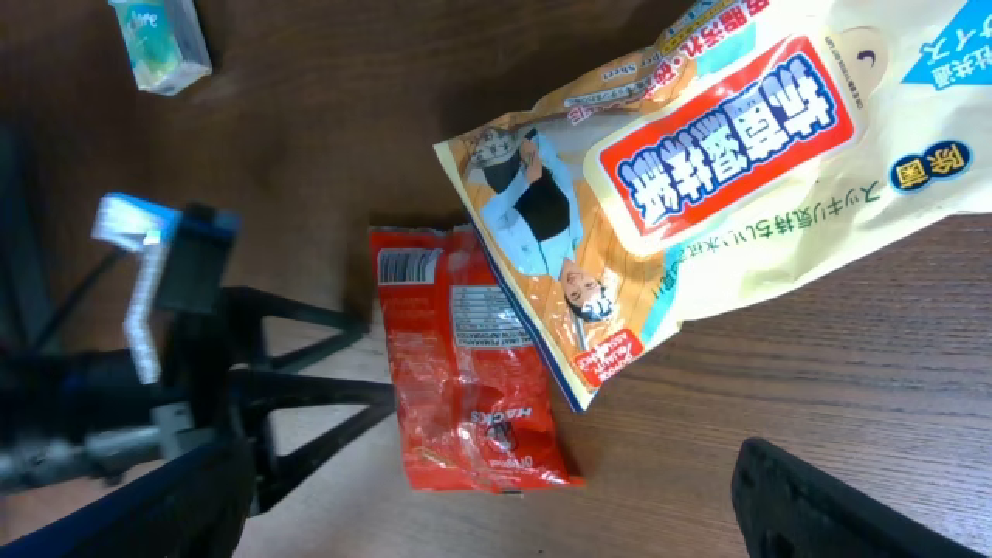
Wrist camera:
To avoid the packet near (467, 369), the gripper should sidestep right.
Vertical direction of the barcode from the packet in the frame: up
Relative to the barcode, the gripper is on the right.
